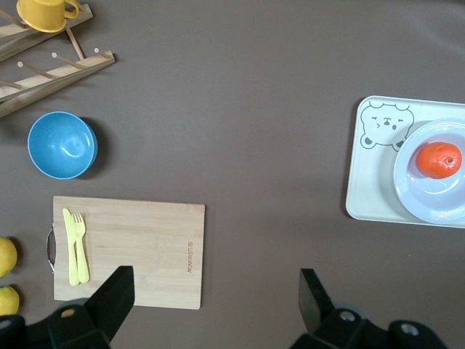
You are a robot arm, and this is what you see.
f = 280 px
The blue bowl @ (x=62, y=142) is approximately 132mm in width.
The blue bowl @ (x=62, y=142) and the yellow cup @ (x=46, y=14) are 235mm apart.
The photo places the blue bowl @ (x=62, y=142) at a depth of 587mm.
